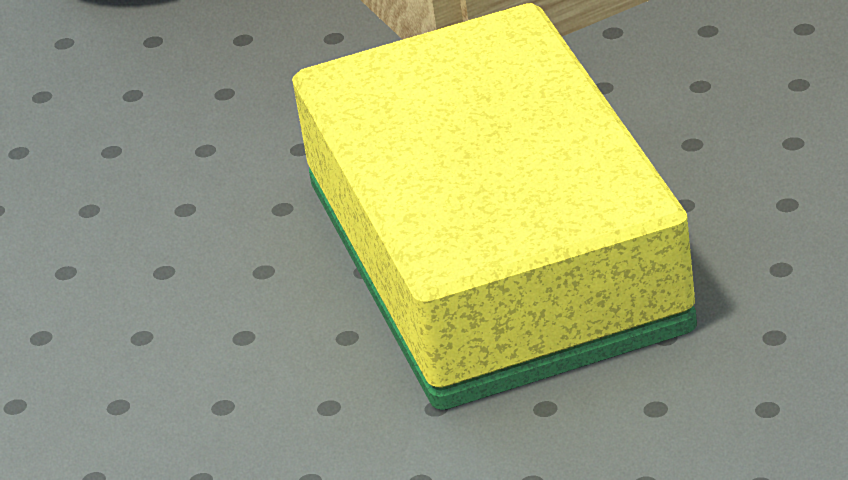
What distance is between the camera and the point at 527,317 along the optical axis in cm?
73.0

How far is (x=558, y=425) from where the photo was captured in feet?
2.39

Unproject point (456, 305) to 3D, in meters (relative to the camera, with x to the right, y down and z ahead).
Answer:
(0.007, 0.015, 0.721)

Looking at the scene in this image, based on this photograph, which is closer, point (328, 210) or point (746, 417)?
point (746, 417)

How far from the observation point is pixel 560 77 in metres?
0.78

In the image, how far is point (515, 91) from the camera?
2.546 ft

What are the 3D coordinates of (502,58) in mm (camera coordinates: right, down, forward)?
(20, -45, 788)

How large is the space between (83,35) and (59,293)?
0.12 m

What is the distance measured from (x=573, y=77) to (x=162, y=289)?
0.379 feet

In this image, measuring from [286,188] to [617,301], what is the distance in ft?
0.39

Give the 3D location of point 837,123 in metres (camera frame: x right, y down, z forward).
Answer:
(0.106, -0.030, 0.809)

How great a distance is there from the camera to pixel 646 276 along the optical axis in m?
0.73

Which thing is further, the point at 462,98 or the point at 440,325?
the point at 462,98

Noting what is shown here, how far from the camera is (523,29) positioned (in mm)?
797

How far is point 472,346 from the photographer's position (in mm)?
729

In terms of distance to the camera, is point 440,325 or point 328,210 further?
point 328,210

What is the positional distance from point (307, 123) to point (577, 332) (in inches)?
3.90

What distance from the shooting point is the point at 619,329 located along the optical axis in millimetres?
741

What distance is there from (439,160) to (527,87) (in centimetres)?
3.5

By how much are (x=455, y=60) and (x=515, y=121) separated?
32 mm

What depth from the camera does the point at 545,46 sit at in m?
0.79
